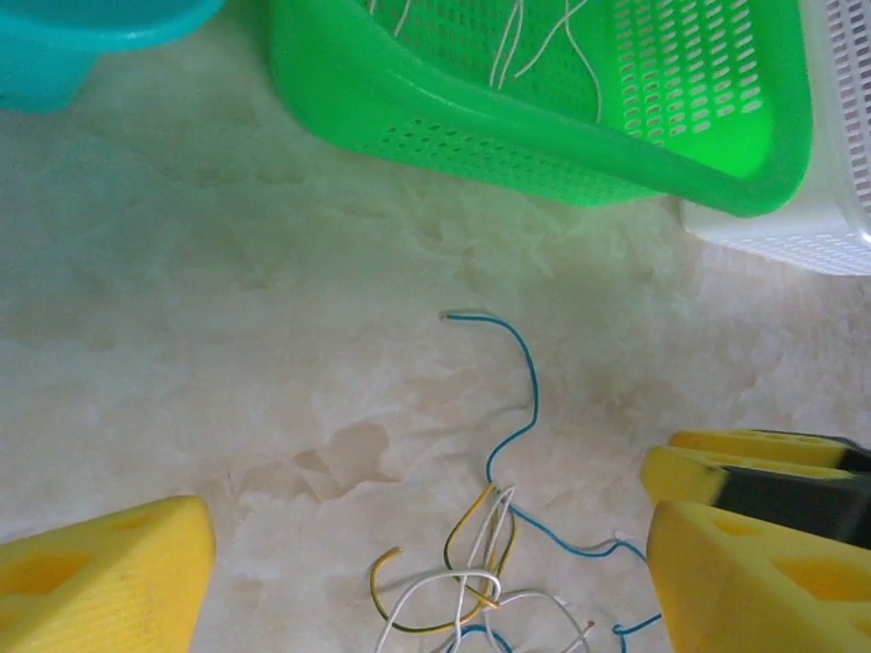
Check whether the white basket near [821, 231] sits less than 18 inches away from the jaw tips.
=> Yes
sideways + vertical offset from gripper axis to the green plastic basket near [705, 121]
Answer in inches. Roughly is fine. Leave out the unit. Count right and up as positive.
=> (6, 2)
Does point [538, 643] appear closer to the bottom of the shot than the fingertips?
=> Yes
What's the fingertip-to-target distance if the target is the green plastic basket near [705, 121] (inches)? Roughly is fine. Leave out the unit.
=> 11
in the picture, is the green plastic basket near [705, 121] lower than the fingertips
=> No
